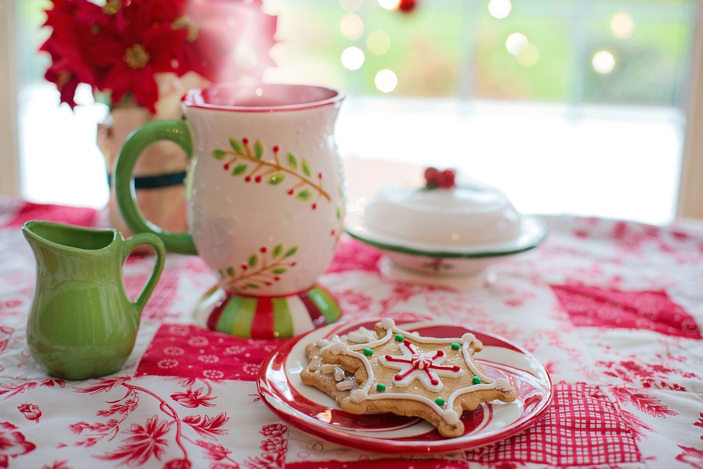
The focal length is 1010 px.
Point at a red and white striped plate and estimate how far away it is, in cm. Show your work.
Pixel: (401, 428)
Edges: (259, 393), (550, 398)
Span in pixels = sqrt((550 - 259)**2 + (398 - 393)**2) = 291 px
Physical span ~ 15.1 cm
Distance from the camera = focal length * physical span / span in pixels = 1010 * 15.1 / 291 = 52.4 cm
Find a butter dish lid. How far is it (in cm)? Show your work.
Pixel: (444, 213)
Edges: (364, 209), (519, 219)
Span in pixels = sqrt((519 - 364)**2 + (219 - 209)**2) = 155 px
Physical span ~ 11.2 cm
Distance from the camera = focal length * physical span / span in pixels = 1010 * 11.2 / 155 = 73.0 cm
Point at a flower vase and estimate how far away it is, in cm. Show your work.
Pixel: (148, 172)
Edges: (115, 108), (176, 232)
Span in pixels = sqrt((176 - 115)**2 + (232 - 108)**2) = 138 px
Physical span ~ 10.4 cm
Distance from the camera = focal length * physical span / span in pixels = 1010 * 10.4 / 138 = 76.1 cm
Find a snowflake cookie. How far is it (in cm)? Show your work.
Pixel: (416, 375)
Edges: (316, 351), (515, 395)
Span in pixels = sqrt((515 - 316)**2 + (395 - 351)**2) = 204 px
Physical span ~ 10.7 cm
Distance from the camera = focal length * physical span / span in pixels = 1010 * 10.7 / 204 = 53.0 cm
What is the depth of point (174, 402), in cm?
55.3
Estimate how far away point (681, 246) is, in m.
0.854
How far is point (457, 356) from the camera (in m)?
0.553
